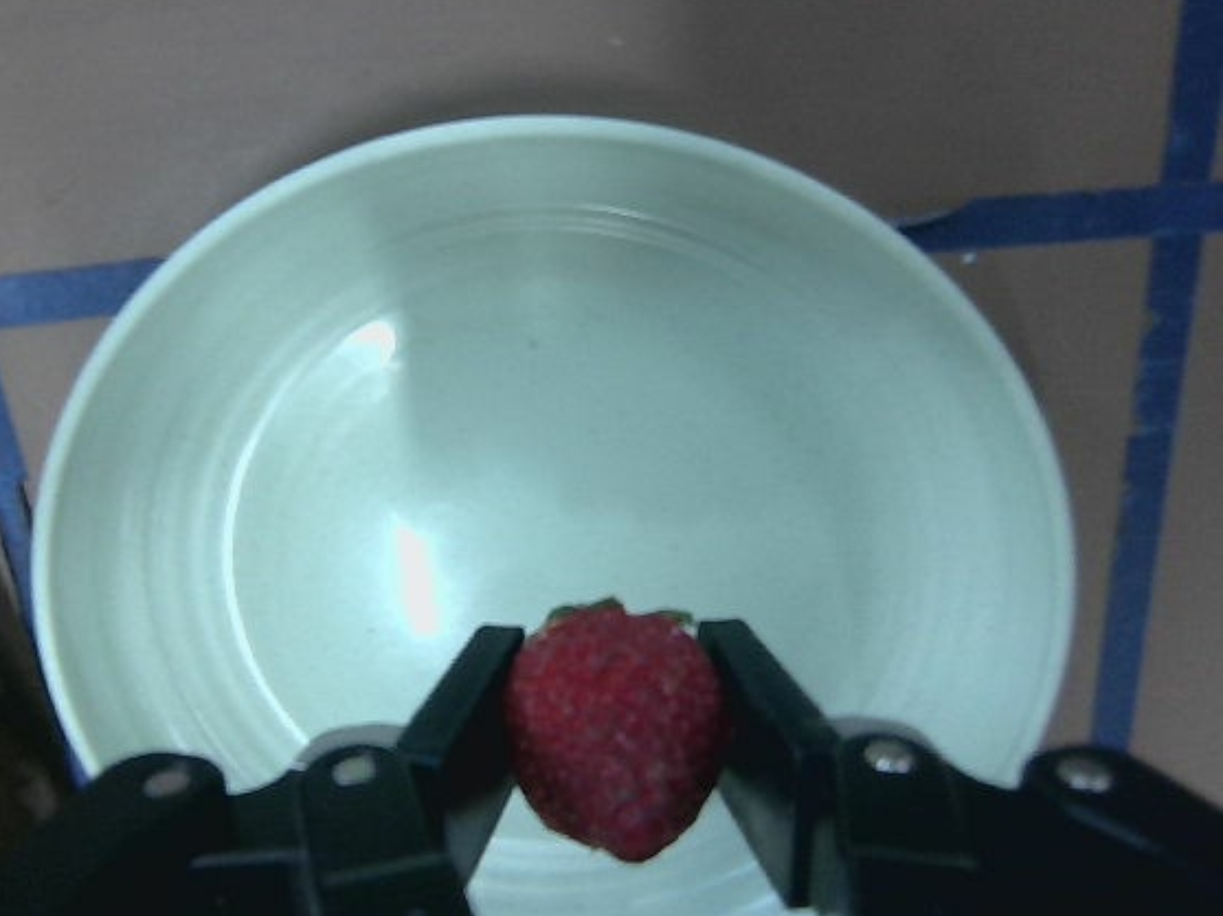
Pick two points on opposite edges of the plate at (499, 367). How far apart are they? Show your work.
Physical size ≈ 17.7 cm
Opposite edges: (48, 455), (1049, 446)
Apparent size = sqrt((1049 - 48)^2 + (455 - 446)^2) = 1001 px
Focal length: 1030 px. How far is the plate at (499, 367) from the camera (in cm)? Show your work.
Distance from the camera = focal length * physical size / apparent size = 1030 * 17.7 / 1001 = 18.2 cm
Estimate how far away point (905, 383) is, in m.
0.189
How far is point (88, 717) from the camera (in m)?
0.199
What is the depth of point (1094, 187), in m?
0.189
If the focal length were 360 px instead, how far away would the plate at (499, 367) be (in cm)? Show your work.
Distance from the camera = focal length * physical size / apparent size = 360 * 17.7 / 1001 = 6.4 cm
